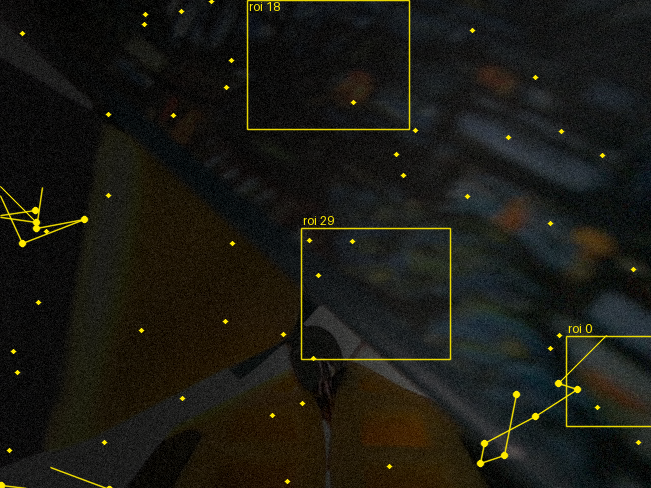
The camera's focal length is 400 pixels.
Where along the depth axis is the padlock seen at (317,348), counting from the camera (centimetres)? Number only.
8.8
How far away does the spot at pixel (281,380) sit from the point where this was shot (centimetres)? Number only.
8.1
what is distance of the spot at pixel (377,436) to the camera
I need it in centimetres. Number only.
7.2
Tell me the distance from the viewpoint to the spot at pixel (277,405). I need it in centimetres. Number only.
7.2
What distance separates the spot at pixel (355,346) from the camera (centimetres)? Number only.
13.7
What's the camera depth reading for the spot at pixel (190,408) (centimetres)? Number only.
15.7
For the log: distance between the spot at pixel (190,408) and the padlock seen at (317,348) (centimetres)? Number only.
9.6
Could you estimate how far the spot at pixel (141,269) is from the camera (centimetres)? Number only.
4.6
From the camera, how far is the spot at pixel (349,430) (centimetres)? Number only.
6.4
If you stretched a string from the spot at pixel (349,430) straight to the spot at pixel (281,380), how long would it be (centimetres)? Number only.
2.2
